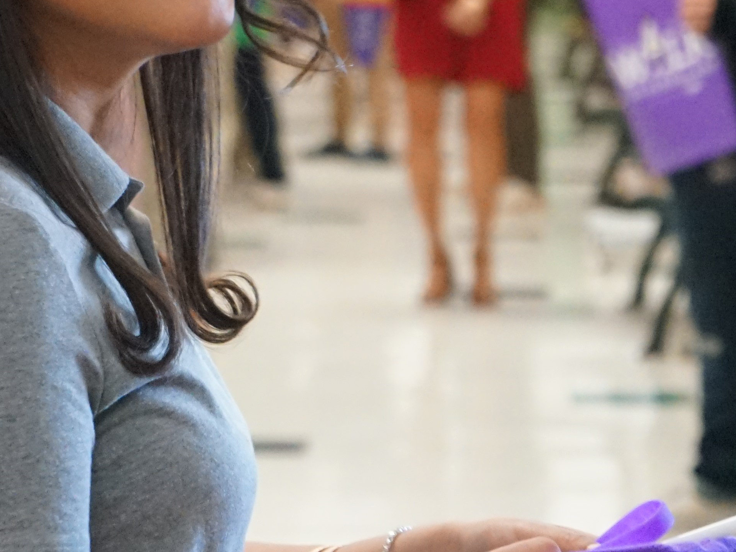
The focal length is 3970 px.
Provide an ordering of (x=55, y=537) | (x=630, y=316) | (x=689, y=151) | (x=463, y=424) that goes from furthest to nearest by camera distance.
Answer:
(x=630, y=316) → (x=463, y=424) → (x=689, y=151) → (x=55, y=537)

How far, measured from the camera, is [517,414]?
1083cm

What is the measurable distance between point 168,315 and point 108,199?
15cm

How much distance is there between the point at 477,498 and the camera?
9.22 m

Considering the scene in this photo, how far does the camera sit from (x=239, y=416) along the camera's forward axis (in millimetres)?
2546

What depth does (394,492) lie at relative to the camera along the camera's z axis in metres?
9.32

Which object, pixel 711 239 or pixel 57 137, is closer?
pixel 57 137

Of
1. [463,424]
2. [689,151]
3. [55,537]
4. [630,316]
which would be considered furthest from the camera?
[630,316]

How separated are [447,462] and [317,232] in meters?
7.15

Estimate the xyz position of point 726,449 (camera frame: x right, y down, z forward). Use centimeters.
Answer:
(77, 37, 855)

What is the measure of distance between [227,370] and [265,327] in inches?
49.6

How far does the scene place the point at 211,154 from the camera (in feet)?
10.7

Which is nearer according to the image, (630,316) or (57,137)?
(57,137)

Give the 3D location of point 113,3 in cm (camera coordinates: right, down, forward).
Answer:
(-16, -17, 251)

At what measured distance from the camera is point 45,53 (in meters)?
2.62

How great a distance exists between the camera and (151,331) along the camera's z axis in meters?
2.34

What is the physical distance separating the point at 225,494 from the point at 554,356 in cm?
984

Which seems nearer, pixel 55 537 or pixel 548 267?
pixel 55 537

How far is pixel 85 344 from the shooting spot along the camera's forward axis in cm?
224

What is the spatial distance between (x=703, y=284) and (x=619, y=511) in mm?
776

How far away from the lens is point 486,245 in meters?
13.8

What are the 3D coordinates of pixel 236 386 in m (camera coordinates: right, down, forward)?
(-0.38, 0.32, 11.55)

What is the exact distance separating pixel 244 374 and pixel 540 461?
7.20ft
